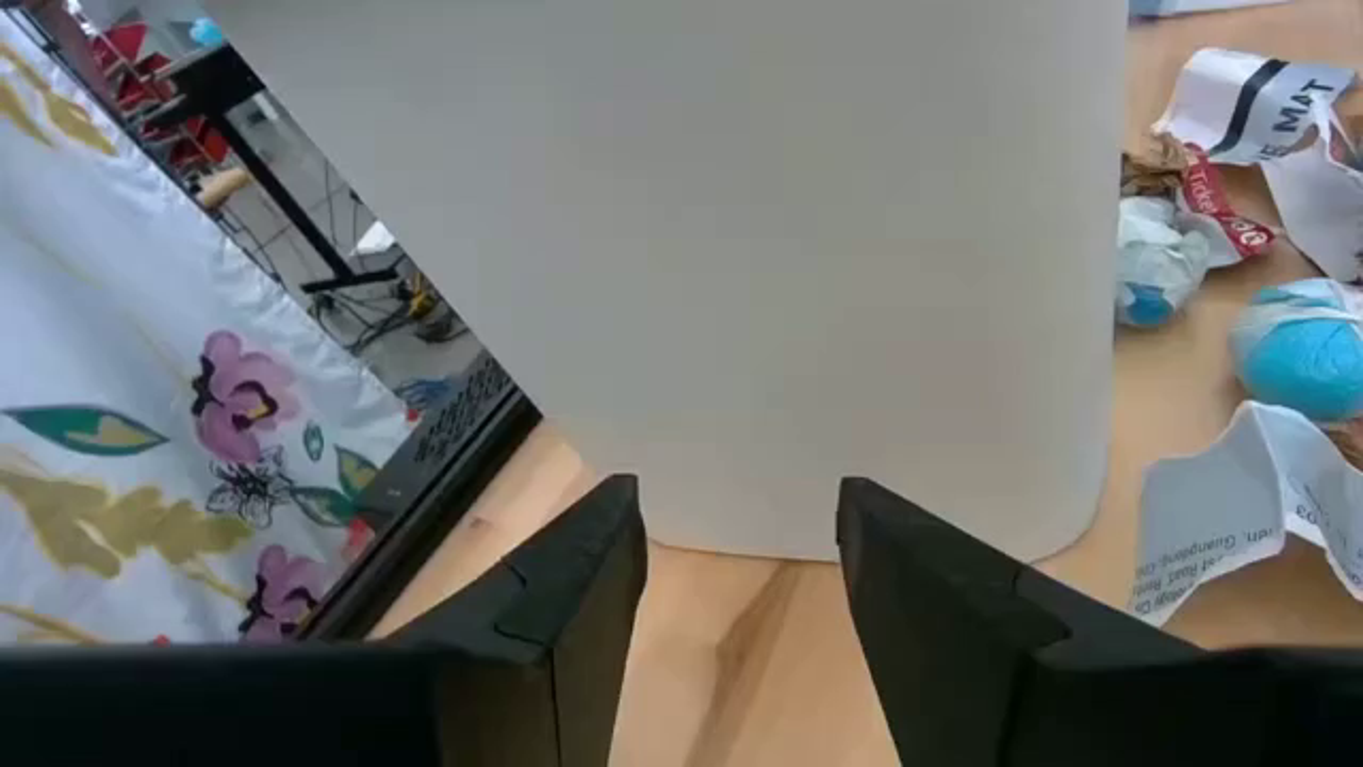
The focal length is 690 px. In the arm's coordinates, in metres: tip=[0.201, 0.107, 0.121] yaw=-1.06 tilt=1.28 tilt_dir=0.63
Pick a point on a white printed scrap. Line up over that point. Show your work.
White printed scrap: pixel (1270, 486)
Spot straight below the gripper: below the image
Offset right in the image ≈ 0.119 m
Offset up in the image ≈ 0.059 m
Image right, in the arm's axes = (cos(yaw), sin(yaw)) = (cos(-1.06), sin(-1.06)) = (0.489, -0.872)
Image up, in the arm's axes = (-sin(yaw), cos(yaw)) = (0.872, 0.489)
Move = offset right × image right + offset up × image up = 0.119 × (0.489, -0.872) + 0.059 × (0.872, 0.489) = (0.110, -0.075) m
New position = tip + move = (0.201, 0.107) + (0.110, -0.075) = (0.311, 0.032) m
Distance to move = √(0.110² + (-0.075)²) = 0.133 m
Lined up already (within 0.02 m)? 0.133 ≥ 0.02, so no
